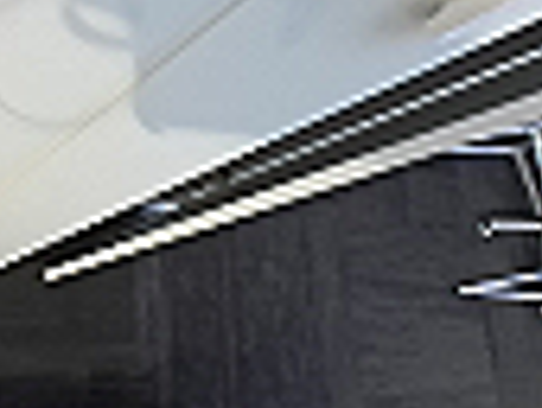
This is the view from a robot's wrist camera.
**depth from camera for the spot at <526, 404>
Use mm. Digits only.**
2088

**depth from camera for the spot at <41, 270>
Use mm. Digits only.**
1016

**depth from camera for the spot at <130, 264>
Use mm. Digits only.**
1156

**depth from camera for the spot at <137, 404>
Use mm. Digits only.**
1083

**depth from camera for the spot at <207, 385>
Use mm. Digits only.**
1212

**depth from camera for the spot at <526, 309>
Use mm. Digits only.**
2288

